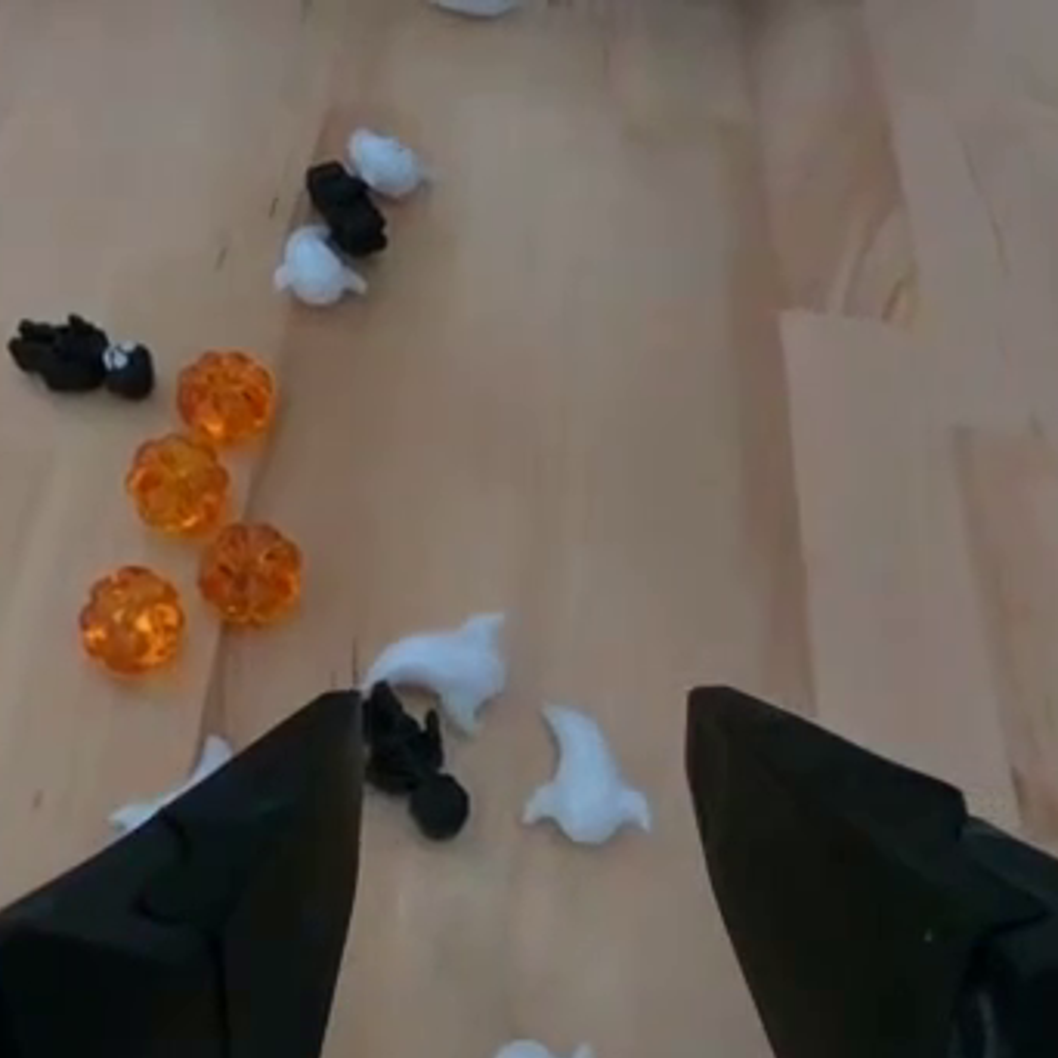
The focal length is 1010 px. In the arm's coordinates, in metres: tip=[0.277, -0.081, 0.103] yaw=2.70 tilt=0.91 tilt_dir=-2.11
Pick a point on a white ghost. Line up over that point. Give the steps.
White ghost: at (443, 663)
Spot straight below the gripper: (441, 939)
Offset right in the picture ≈ -0.001 m
Offset up in the picture ≈ 0.055 m
Picture right, in the arm's axes = (cos(yaw), sin(yaw)) = (cos(2.70), sin(2.70)) = (-0.904, 0.427)
Picture up, in the arm's axes = (-sin(yaw), cos(yaw)) = (-0.427, -0.904)
Move = offset right × picture right + offset up × picture up = -0.001 × (-0.904, 0.427) + 0.055 × (-0.427, -0.904) = (-0.023, -0.050) m
Target = tip + move = (0.277, -0.081) + (-0.023, -0.050) = (0.254, -0.131) m
Distance to move = √((-0.023)² + (-0.050)²) = 0.055 m
Lined up before the move (within 0.02 m)? 0.055 ≥ 0.02, so no
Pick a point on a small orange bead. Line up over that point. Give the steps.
Small orange bead: at (252, 561)
Spot straight below the gripper: (441, 939)
Offset right in the picture ≈ -0.045 m
Offset up in the picture ≈ 0.078 m
Picture right, in the arm's axes = (cos(yaw), sin(yaw)) = (cos(2.70), sin(2.70)) = (-0.904, 0.427)
Picture up, in the arm's axes = (-sin(yaw), cos(yaw)) = (-0.427, -0.904)
Move = offset right × picture right + offset up × picture up = -0.045 × (-0.904, 0.427) + 0.078 × (-0.427, -0.904) = (0.007, -0.090) m
Target = tip + move = (0.277, -0.081) + (0.007, -0.090) = (0.284, -0.171) m
Distance to move = √(0.007² + (-0.090)²) = 0.090 m
Lined up before the move (within 0.02 m)? 0.090 ≥ 0.02, so no
